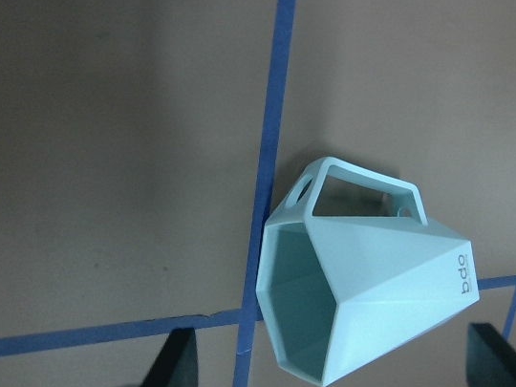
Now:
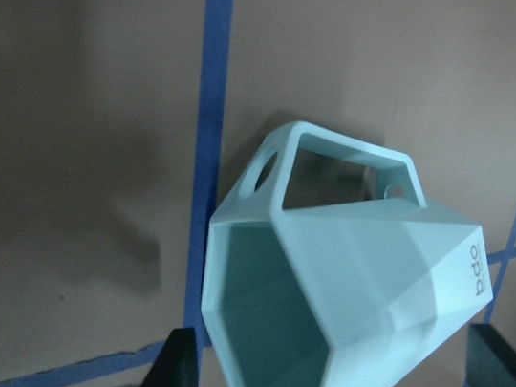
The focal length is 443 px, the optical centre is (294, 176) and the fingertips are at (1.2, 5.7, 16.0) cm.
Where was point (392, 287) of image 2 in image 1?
[387, 273]
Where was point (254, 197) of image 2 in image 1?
[295, 207]
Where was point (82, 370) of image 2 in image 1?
[173, 323]
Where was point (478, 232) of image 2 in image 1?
[467, 246]
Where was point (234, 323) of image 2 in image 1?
[279, 303]
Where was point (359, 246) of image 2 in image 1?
[366, 244]
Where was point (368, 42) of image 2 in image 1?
[385, 100]
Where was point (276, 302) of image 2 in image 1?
[310, 290]
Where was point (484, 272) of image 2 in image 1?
[471, 277]
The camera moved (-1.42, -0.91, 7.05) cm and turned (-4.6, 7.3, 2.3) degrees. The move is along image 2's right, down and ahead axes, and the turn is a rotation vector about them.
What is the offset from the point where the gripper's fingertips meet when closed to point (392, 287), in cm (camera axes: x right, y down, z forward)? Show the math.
Same point in image 1: (387, 273)
Lens distortion: small
Corrected for the turn = (387, 273) rotated by (4.6, -7.3, -2.3) degrees = (331, 232)
Parallax in x = 331 − 392 = -61 px
Pixels from centre = 331 − 294 = 37 px
Depth = (focal length × move right − pixels from centre × move ahead) / parallax = (443 × (-1.42) − 37 × 7.05) / (-61) = (-629.06 − 260.85) / (-61) = -889.91 / (-61) = 14.6 cm
Right of the camera = (x − centre x) × depth / focal length = (392 − 294) × 14.6 / 443 = 3.2 cm
Down from the camera = (y − centre y) × depth / focal length = (287 − 176) × 14.6 / 443 = 3.7 cm
Offset = (right, down, depth) − fingertips = (3.2, 3.7, 14.6) − (1.2, 5.7, 16.0) = (2.0, -2.0, -1.4) cm
Between the fingers? no
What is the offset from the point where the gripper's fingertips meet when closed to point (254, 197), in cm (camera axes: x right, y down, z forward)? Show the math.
Same point in image 1: (295, 207)
Lens distortion: small
Corrected for the turn = (295, 207) rotated by (4.6, -7.3, -2.3) degrees = (239, 173)
Parallax in y = 173 − 197 = -24 px
Pixels from centre = 173 − 176 = -3 px
Depth = (focal length × move down − pixels from centre × move ahead) / parallax = (443 × (-0.91) − (-3) × 7.05) / (-24) = (-403.13 − (-21.15)) / (-24) = -381.98 / (-24) = 15.9 cm
Right of the camera = (x − centre x) × depth / focal length = (254 − 294) × 15.9 / 443 = -1.4 cm
Down from the camera = (y − centre y) × depth / focal length = (197 − 176) × 15.9 / 443 = 0.8 cm
Offset = (right, down, depth) − fingertips = (-1.4, 0.8, 15.9) − (1.2, 5.7, 16.0) = (-2.6, -4.9, -0.1) cm
Between the fingers? no
